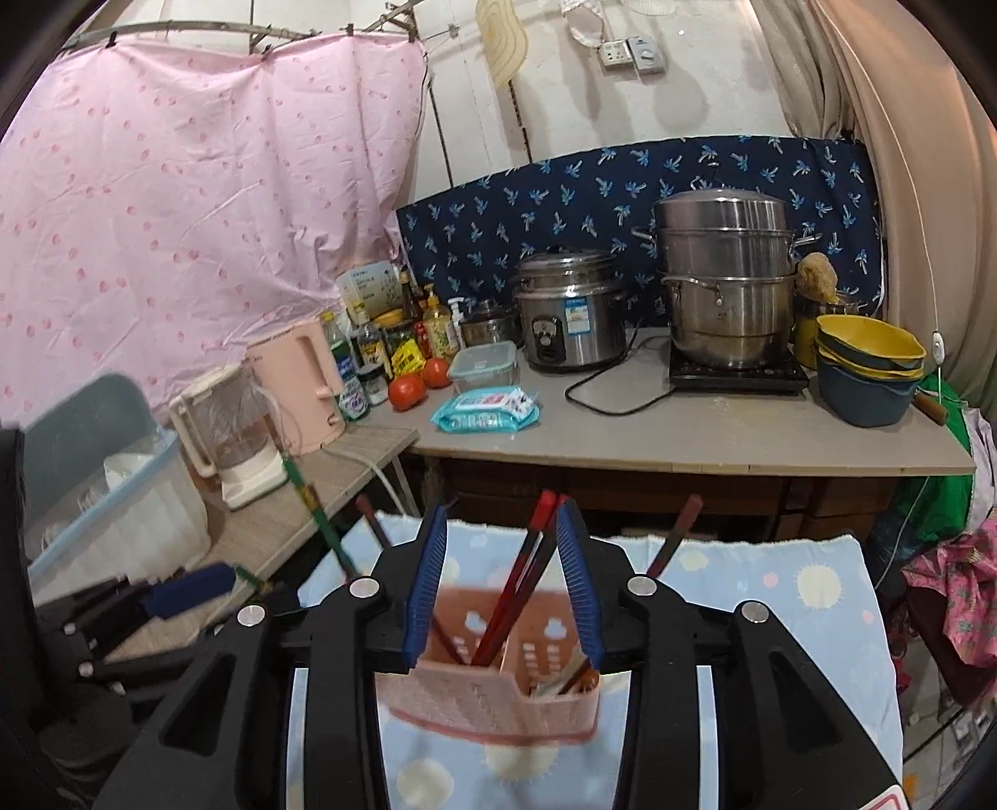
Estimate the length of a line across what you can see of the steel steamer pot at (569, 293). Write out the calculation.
Real span ≈ 22.7 cm
Edge pixels: (519, 310), (621, 306)
Apparent span = sqrt((621 - 519)^2 + (310 - 306)^2) = 102 px
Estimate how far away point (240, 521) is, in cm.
51.5
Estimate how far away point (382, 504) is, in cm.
65.1
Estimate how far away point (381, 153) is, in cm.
94.8
